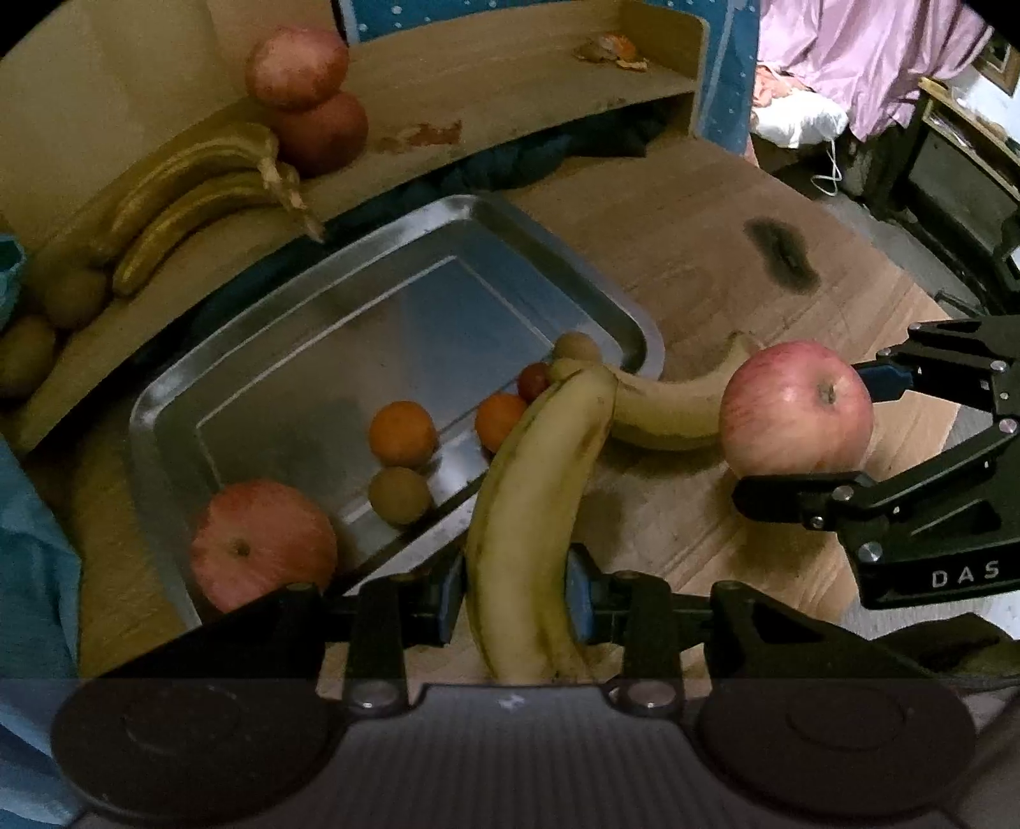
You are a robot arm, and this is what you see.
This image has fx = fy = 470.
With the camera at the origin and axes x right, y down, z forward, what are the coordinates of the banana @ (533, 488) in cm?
0.6, 1.3, 13.8

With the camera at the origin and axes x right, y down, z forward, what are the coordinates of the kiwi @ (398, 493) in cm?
-5.1, 2.3, 20.7

